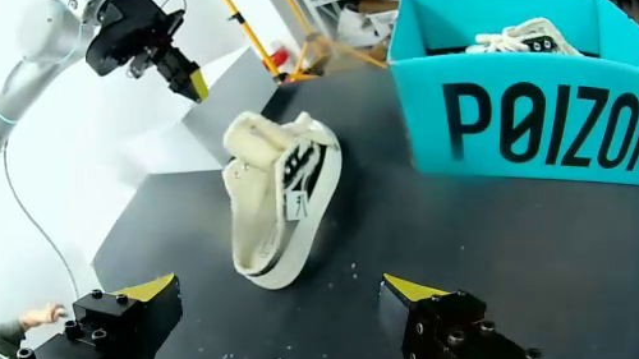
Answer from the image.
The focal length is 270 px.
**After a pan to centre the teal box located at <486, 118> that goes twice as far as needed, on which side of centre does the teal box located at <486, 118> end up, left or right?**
left

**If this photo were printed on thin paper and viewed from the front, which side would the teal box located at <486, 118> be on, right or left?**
right

